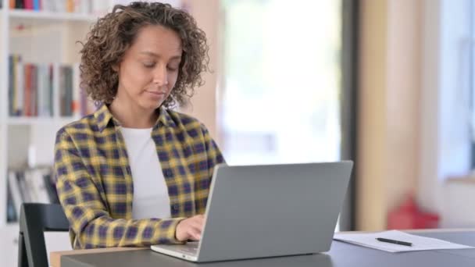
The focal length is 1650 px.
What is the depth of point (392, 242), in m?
4.35
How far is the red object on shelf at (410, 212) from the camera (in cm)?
774.4
